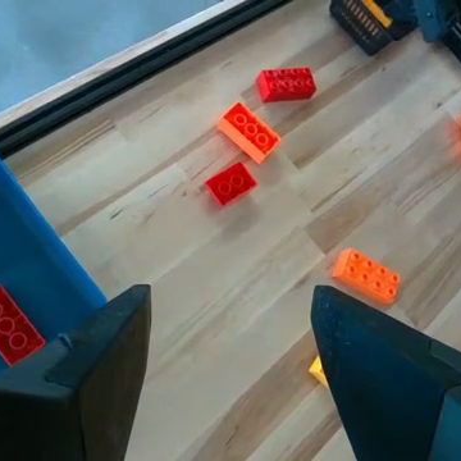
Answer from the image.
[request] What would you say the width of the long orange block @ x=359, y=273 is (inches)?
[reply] 1.5
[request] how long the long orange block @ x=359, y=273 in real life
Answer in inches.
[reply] 2.8
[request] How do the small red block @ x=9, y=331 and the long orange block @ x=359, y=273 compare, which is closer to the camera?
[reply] small red block
